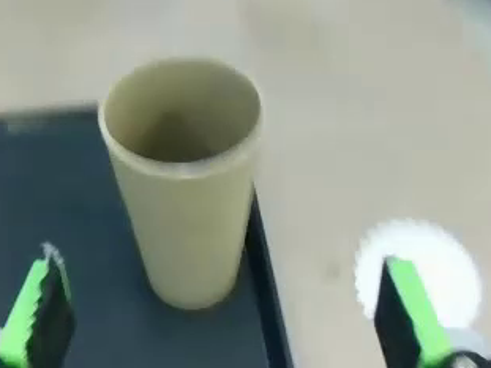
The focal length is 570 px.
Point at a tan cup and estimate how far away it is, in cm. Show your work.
Location: (180, 122)
Opposite edges: (125, 202), (253, 162)
Size in pixels = √((253 − 125)² + (202 − 162)²) = 134 px
Real size ≈ 7.2 cm
Distance from the camera = focal length × real size ÷ size in pixels = 570 × 7.2 ÷ 134 = 30.6 cm
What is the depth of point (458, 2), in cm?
219.5
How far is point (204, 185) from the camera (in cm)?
27.2
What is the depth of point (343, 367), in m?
0.350
